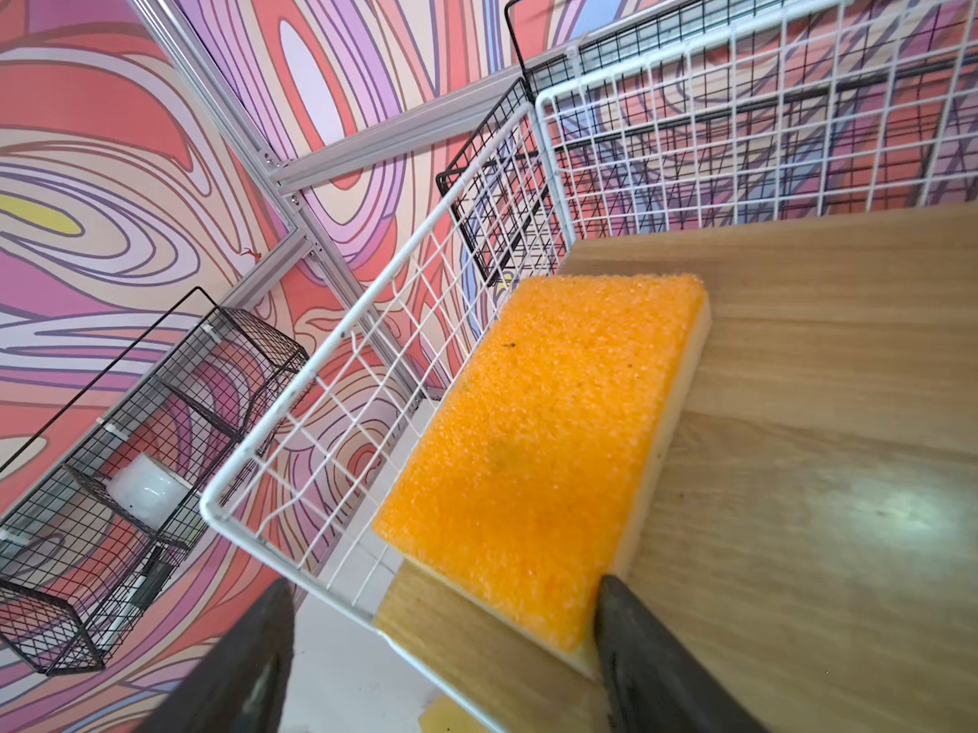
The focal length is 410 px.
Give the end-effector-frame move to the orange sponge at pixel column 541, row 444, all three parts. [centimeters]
Right: 2.8 cm, up: 1.5 cm, forward: 3.5 cm.
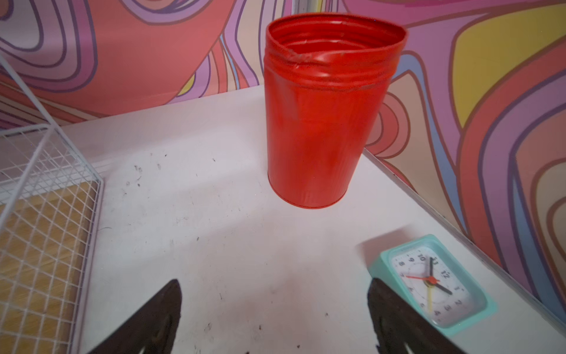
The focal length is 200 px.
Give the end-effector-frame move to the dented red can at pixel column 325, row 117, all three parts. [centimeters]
Right: 3.8 cm, up: 5.8 cm, forward: 9.3 cm.
